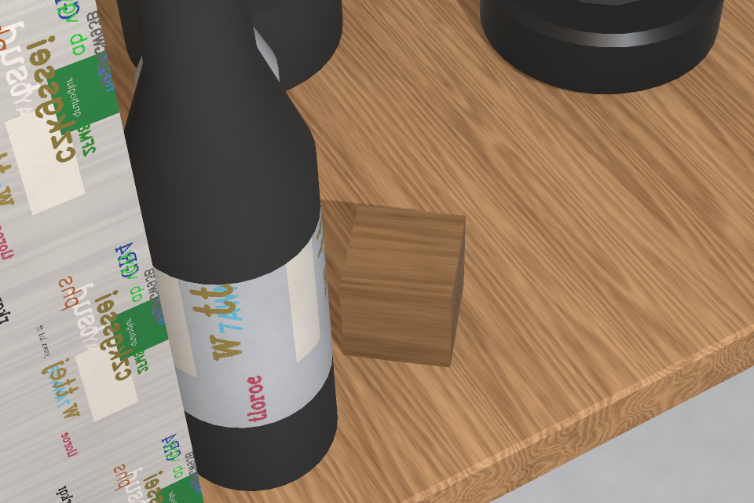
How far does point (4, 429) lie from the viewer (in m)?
0.391

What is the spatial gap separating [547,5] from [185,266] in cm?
26.9

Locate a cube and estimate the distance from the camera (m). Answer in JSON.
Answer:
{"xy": [403, 285], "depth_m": 0.534}

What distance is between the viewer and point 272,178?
422 millimetres

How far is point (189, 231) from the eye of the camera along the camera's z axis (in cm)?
42.3

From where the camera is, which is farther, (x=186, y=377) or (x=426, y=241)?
(x=426, y=241)

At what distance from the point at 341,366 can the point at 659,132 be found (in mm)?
182

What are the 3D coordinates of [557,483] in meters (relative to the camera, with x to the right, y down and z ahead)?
(0.153, 0.197, 1.261)

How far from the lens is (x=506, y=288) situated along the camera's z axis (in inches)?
23.03

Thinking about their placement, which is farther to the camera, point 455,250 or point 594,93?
point 594,93

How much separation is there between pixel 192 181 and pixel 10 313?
73mm

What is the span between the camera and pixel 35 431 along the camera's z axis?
39.8 cm

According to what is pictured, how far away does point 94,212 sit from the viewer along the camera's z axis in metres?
0.354

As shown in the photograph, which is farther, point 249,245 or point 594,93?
point 594,93

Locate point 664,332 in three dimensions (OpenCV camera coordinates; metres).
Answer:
(0.110, 0.031, 0.569)

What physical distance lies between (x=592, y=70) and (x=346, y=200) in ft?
0.400

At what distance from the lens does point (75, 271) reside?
1.196 ft

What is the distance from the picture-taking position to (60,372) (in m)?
0.387
